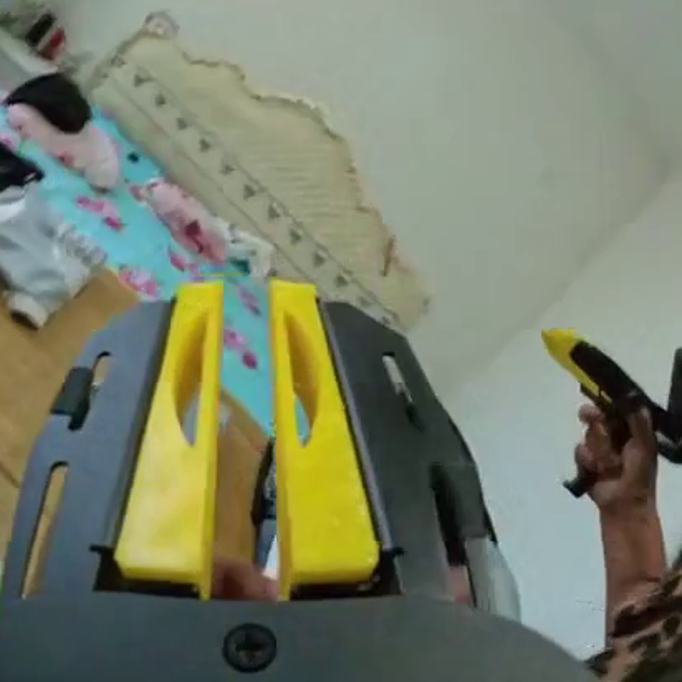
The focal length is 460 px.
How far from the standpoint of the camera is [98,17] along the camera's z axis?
2.075 m

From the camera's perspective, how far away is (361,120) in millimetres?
2479

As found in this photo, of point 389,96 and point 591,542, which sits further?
point 389,96

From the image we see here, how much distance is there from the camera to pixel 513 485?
2.088m

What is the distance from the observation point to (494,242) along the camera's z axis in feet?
9.233

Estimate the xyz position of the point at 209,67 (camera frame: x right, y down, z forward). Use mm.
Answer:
(-687, -1546, 2251)

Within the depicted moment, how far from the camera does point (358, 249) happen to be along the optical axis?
2758mm

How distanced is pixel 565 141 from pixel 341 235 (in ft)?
5.034

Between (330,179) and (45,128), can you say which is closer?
(45,128)

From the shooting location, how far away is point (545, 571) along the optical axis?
161.4cm

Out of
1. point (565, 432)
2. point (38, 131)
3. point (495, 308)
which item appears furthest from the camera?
point (495, 308)

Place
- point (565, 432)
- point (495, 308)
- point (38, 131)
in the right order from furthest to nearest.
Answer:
point (495, 308), point (565, 432), point (38, 131)

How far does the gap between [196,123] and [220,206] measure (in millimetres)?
505

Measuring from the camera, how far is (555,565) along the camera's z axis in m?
1.608

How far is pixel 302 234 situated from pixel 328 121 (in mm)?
674

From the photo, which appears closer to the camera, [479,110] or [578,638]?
[578,638]

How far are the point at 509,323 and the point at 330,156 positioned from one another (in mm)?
1572

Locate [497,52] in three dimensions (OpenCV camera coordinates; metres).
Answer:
(1.004, -1.630, 2.363)

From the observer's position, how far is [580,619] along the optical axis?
135.0cm

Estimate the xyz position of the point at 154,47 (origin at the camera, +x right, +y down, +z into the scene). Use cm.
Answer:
(-100.0, -168.6, 215.9)

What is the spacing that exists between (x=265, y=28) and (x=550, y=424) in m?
2.577

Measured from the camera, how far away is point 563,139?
258.2 cm

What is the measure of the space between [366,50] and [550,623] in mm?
2805
